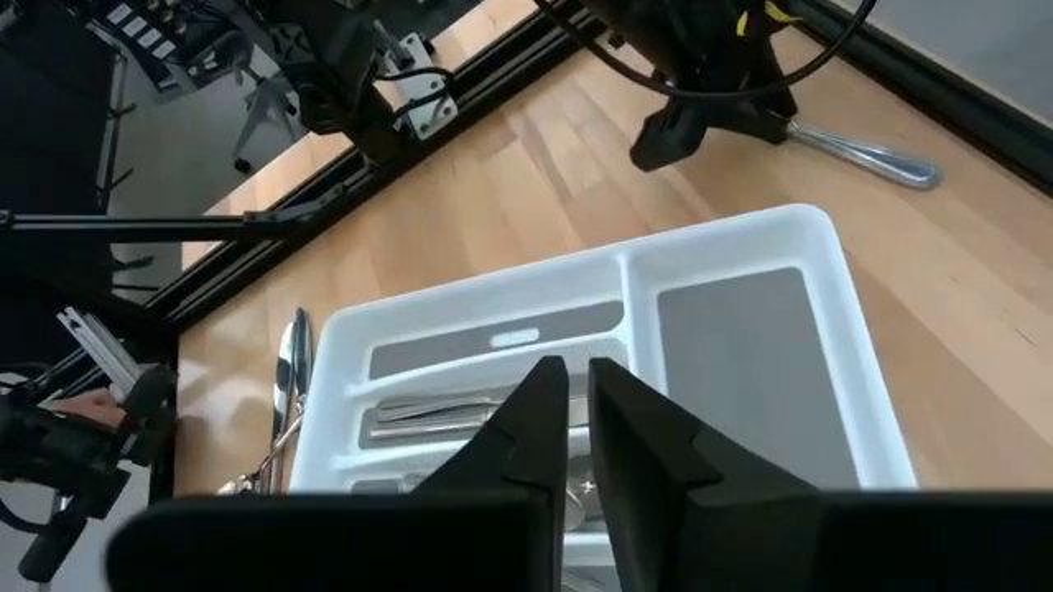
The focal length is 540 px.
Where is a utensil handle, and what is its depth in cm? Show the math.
Pixel: (900, 166)
Edge pixels: (787, 130), (938, 180)
Size in pixels = sqrt((938 - 787)**2 + (180 - 130)**2) = 159 px
Real size ~ 10.2 cm
Distance = focal length * real size / size in pixels = 540 * 10.2 / 159 = 34.6 cm
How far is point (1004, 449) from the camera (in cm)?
26.8
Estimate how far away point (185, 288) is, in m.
0.637
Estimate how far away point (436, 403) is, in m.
0.422
